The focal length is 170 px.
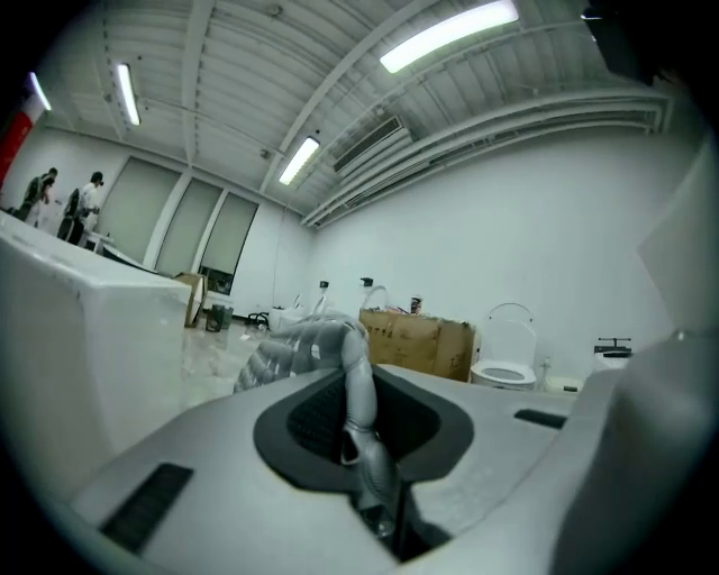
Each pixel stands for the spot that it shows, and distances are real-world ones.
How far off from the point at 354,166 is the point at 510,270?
2.55m

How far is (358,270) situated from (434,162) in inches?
78.33

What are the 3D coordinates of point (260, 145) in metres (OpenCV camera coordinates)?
(-1.650, -2.340, 2.107)

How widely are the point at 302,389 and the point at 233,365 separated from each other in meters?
1.56

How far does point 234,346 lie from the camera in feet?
5.13

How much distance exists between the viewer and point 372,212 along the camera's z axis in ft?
9.39

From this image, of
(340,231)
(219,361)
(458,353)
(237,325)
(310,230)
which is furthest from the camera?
(310,230)

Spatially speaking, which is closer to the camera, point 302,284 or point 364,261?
point 364,261

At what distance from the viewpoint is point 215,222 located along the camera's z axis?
2.82m

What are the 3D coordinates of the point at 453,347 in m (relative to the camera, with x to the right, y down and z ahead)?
(0.505, 0.334, 0.813)

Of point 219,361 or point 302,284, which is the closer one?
point 219,361

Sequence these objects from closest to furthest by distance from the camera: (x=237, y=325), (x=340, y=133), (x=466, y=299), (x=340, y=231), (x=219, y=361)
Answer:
(x=219, y=361)
(x=466, y=299)
(x=340, y=133)
(x=237, y=325)
(x=340, y=231)

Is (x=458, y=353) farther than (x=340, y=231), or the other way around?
(x=340, y=231)

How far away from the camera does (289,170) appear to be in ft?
7.67

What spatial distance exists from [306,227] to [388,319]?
3936 mm

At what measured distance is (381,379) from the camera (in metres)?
0.09

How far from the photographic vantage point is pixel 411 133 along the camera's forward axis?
1.71 m

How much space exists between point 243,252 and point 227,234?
52.9cm

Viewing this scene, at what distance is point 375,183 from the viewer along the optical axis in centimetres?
252.2

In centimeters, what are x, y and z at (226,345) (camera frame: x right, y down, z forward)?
(-144.0, 65.3, 151.2)

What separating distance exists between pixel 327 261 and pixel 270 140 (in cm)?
243.4

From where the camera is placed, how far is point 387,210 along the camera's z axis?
8.540ft

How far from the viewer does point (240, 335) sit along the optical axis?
2.09 m
